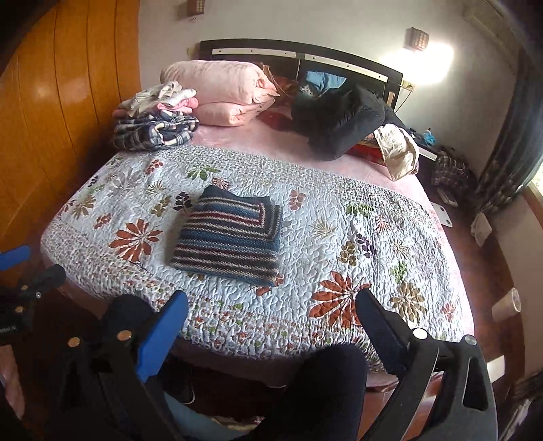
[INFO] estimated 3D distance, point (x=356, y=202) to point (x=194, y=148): 0.757 metres.
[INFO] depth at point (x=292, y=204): 0.696 metres.
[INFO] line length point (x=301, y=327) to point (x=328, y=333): 0.062 metres.
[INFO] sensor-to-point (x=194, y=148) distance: 0.878 metres.
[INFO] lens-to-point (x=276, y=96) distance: 1.205 metres.
